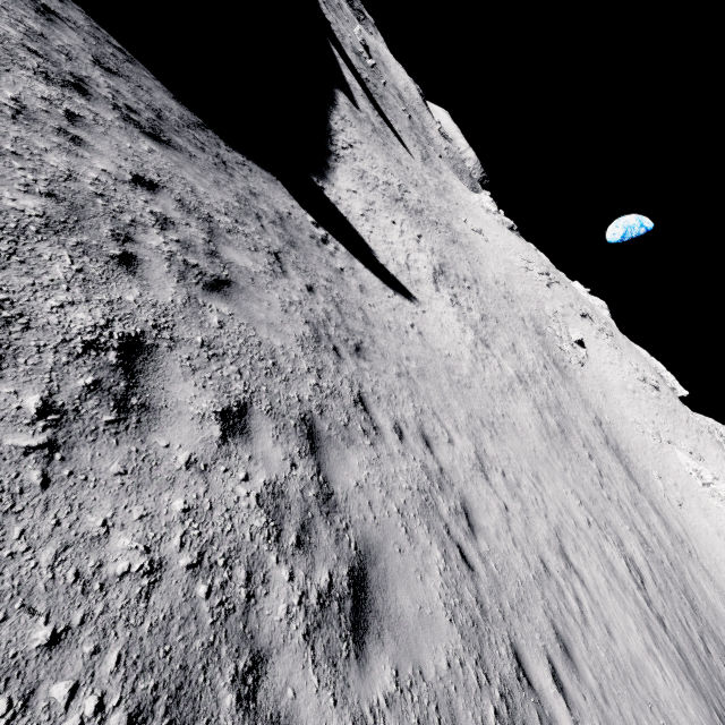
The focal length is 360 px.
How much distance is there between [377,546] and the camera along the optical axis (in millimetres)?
3932

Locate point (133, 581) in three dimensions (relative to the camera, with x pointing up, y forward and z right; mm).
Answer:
(-1176, 1945, -1231)

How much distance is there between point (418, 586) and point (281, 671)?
2.16 m

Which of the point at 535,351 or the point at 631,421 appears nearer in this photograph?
the point at 535,351

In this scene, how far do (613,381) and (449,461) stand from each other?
165 feet

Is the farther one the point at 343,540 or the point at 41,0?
the point at 41,0

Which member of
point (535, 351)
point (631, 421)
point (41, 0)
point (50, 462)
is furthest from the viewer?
point (631, 421)

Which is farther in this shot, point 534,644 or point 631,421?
point 631,421

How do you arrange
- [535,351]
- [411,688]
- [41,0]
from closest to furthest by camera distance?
[411,688], [41,0], [535,351]

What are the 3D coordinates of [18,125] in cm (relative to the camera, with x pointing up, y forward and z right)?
(248, 378, -359)

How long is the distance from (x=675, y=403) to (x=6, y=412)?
227ft

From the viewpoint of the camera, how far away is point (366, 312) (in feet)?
40.4

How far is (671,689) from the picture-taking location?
28.3ft

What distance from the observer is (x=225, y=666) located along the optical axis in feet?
6.66

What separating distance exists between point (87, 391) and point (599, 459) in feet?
97.5

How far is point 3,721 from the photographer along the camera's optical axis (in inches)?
52.6

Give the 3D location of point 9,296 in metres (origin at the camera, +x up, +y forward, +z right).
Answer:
(0.45, 2.46, -2.40)

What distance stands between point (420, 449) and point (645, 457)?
145ft

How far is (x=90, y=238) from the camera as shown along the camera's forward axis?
353 centimetres

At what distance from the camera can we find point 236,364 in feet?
13.5

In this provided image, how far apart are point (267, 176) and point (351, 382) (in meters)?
11.0

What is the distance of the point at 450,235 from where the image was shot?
3978cm

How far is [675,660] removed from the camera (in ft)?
34.6
